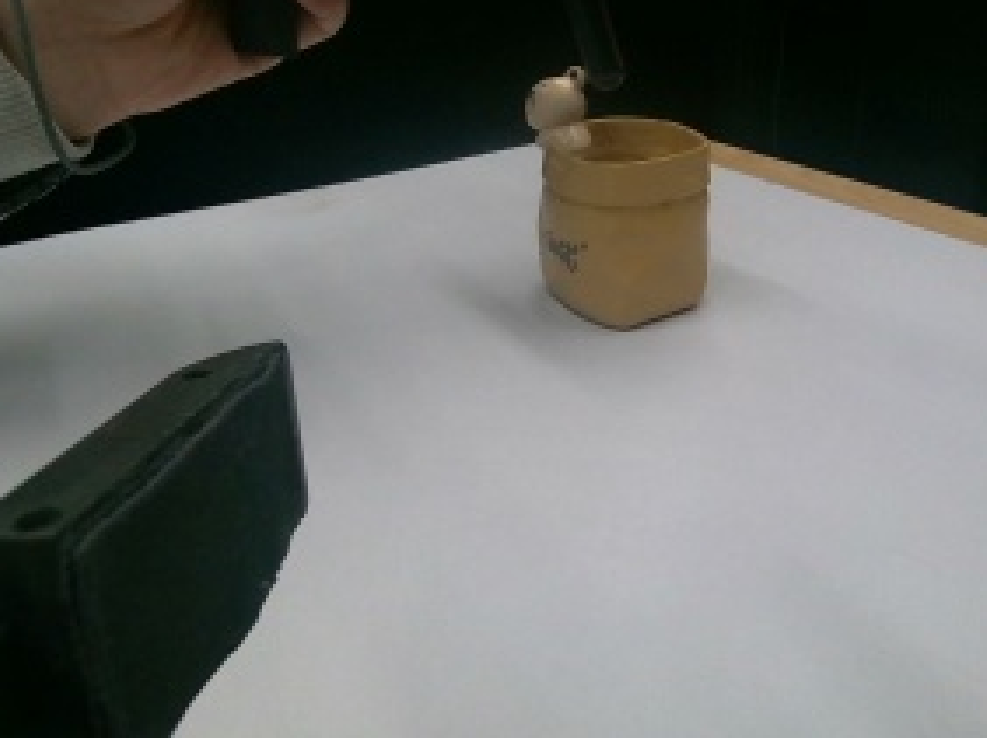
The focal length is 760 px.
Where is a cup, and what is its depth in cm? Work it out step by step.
Position in the image: (624, 201)
Opposite edges: (540, 223), (705, 223)
Span in pixels = 705 - 540 = 165 px
True span ≈ 7.3 cm
Distance = focal length * true span / span in pixels = 760 * 7.3 / 165 = 33.6 cm
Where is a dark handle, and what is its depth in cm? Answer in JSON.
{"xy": [260, 1], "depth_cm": 28.6}
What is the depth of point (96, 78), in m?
0.276
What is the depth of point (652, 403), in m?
0.289
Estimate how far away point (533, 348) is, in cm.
32.9
